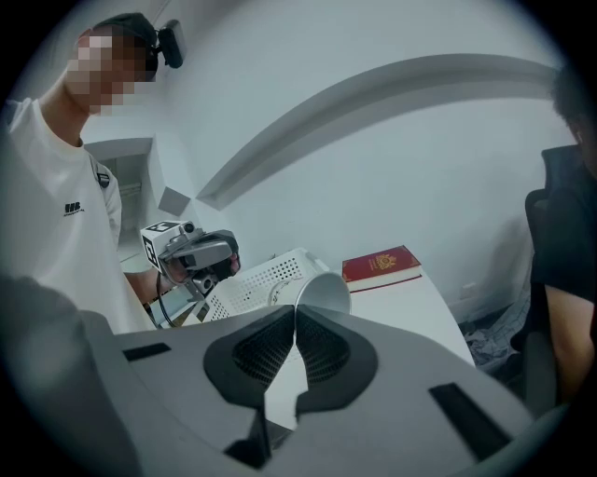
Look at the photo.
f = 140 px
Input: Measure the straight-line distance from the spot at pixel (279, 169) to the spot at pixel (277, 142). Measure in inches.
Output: 6.1 inches
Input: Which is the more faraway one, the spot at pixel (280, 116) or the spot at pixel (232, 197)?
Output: the spot at pixel (232, 197)
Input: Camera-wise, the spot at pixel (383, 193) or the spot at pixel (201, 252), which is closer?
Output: the spot at pixel (201, 252)
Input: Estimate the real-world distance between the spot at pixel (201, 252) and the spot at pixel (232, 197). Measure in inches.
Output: 35.6 inches
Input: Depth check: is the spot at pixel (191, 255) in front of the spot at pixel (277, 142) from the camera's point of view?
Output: yes
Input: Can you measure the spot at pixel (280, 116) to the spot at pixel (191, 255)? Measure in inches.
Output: 24.7 inches
